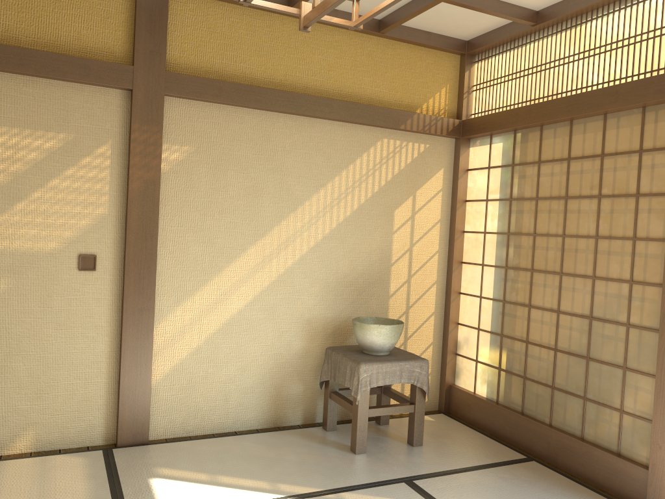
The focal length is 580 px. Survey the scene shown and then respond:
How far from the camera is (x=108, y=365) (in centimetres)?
363

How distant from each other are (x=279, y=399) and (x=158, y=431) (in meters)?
0.85

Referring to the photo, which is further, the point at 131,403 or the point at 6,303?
the point at 131,403

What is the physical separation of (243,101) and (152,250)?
3.77ft

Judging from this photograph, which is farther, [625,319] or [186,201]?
[186,201]

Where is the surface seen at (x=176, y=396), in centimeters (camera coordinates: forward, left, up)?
(382, 104, -97)

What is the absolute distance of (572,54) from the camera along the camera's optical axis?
375cm

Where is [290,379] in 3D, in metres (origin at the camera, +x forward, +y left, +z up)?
(4.17, 0.30, -0.94)

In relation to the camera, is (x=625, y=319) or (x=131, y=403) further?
(x=131, y=403)

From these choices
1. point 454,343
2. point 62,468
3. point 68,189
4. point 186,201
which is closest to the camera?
point 62,468

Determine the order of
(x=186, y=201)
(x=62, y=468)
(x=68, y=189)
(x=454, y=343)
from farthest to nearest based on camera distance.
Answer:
(x=454, y=343) > (x=186, y=201) > (x=68, y=189) > (x=62, y=468)

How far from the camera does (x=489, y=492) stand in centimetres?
325

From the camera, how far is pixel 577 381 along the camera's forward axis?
142 inches

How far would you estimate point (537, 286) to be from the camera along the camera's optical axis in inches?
155

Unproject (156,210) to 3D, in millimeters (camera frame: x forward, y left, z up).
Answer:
(3626, 1106, 243)

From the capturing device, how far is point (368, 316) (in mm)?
4418

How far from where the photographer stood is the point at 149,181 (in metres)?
3.60

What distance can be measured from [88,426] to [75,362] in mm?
416

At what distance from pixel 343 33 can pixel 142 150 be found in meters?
1.70

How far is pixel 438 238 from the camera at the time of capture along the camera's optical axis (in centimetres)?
466

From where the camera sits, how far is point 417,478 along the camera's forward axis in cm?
338

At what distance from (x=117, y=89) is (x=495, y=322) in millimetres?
3069

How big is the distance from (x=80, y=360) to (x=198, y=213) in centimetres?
117
